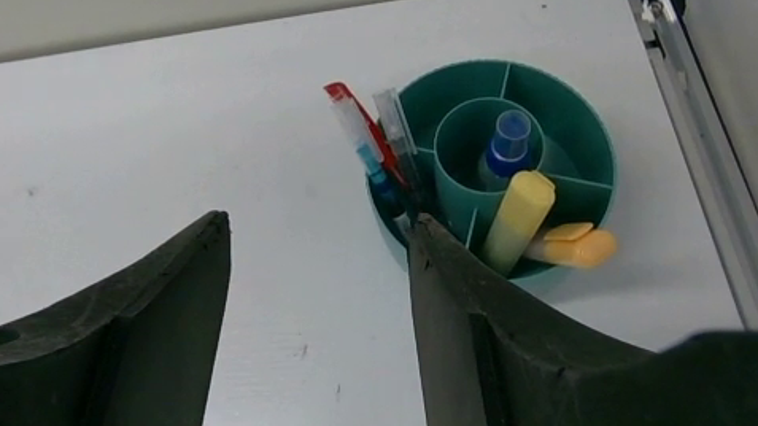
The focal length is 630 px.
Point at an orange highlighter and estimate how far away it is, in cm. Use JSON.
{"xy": [576, 245], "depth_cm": 31.4}
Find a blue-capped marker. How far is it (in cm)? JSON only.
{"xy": [510, 142], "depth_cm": 31.6}
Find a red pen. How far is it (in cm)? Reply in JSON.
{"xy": [347, 112], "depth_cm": 37.6}
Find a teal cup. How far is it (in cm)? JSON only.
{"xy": [582, 137], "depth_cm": 40.4}
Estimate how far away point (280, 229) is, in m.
0.481
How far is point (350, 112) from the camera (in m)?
0.376
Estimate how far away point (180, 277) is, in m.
0.105
